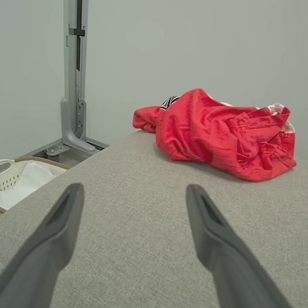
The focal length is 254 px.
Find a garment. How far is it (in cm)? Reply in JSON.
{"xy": [220, 135], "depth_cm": 37.8}
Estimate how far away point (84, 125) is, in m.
1.085
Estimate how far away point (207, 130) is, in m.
0.381
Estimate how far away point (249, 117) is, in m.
0.432
